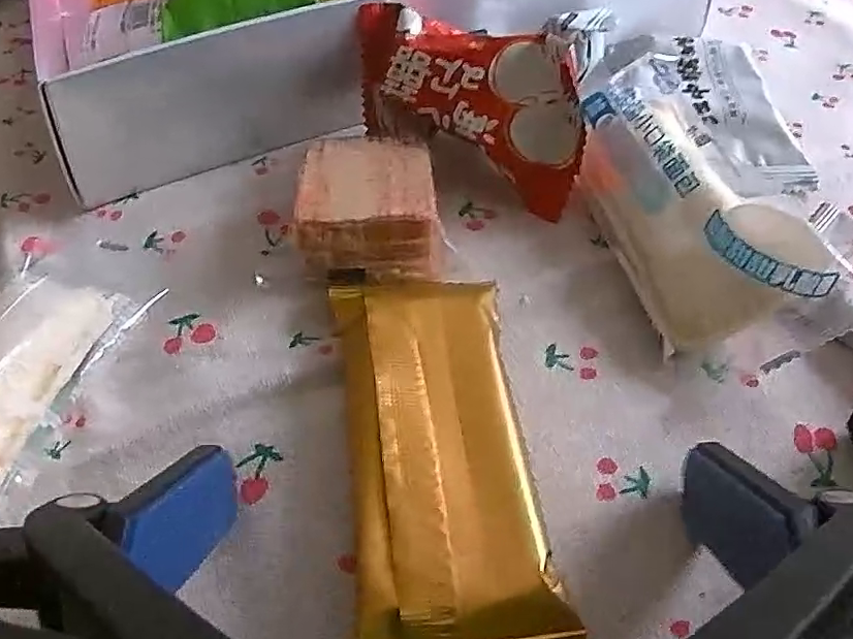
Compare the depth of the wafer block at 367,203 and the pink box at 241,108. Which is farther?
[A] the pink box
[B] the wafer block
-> [A] the pink box
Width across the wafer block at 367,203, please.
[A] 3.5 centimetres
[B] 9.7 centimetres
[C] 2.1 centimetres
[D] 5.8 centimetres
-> [A] 3.5 centimetres
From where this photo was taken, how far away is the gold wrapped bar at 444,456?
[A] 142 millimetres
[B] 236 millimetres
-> [A] 142 millimetres
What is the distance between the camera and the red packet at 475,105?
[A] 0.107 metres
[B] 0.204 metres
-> [B] 0.204 metres
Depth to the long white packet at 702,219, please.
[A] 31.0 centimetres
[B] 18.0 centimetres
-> [B] 18.0 centimetres
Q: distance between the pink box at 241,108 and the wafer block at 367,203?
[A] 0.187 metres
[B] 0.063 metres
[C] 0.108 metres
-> [B] 0.063 metres
